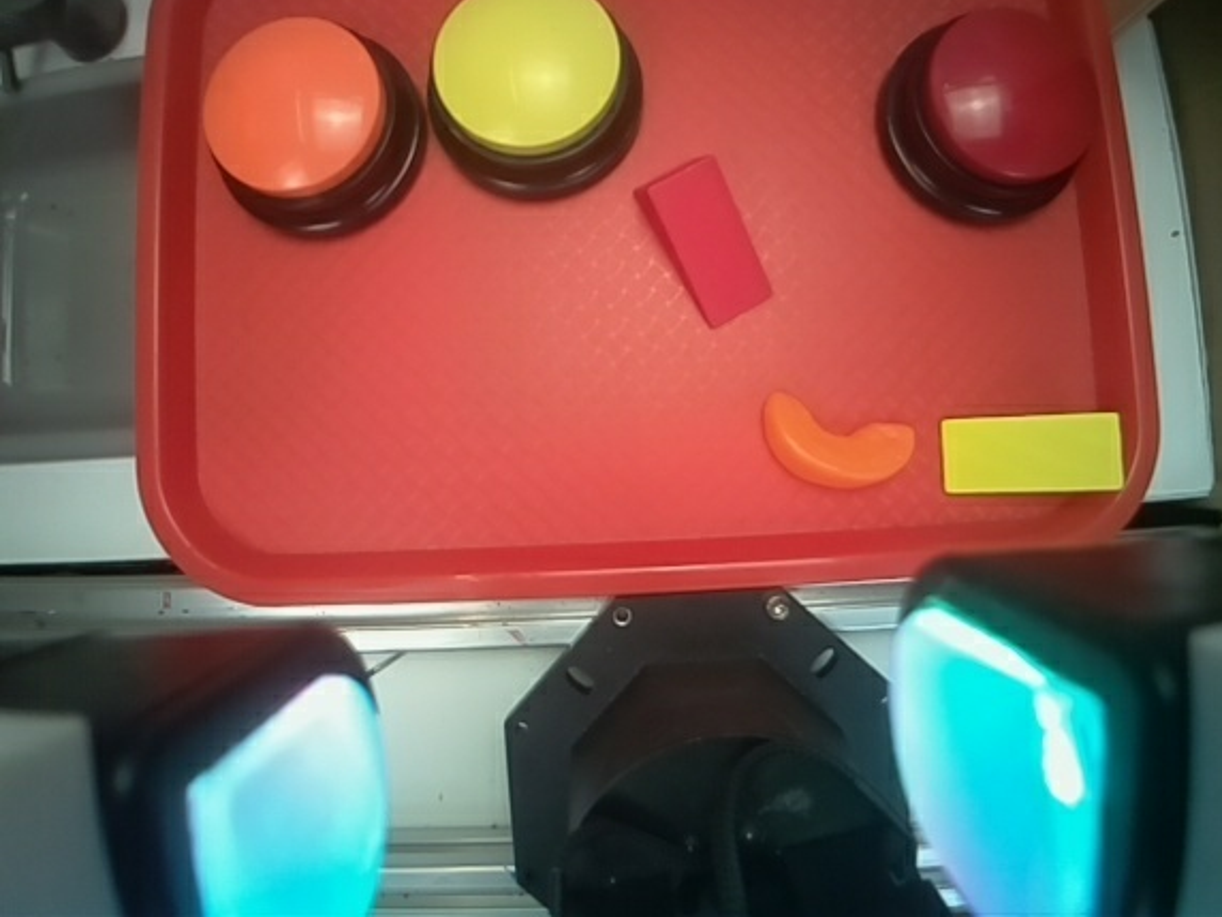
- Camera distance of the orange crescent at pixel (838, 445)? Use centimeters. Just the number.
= 28.1
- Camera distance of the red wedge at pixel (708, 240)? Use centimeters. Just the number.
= 28.2
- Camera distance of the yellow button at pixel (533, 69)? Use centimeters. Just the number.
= 26.0
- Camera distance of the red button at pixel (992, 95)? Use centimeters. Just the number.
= 26.1
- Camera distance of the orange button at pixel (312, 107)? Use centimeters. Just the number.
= 25.6
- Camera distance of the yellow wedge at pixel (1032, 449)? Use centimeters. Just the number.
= 28.0
